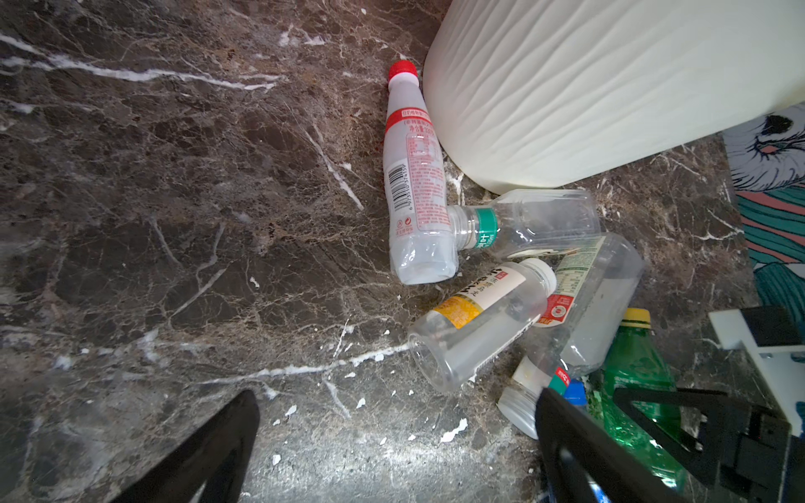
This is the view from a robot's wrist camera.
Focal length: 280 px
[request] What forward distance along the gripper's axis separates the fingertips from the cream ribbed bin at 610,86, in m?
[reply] Approx. 0.133m.
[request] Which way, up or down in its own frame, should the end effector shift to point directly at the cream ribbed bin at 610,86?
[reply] Up.
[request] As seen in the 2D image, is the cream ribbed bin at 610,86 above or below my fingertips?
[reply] Above.
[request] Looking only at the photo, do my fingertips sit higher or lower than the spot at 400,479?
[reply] Higher.
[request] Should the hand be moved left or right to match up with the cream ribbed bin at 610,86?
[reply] Right.
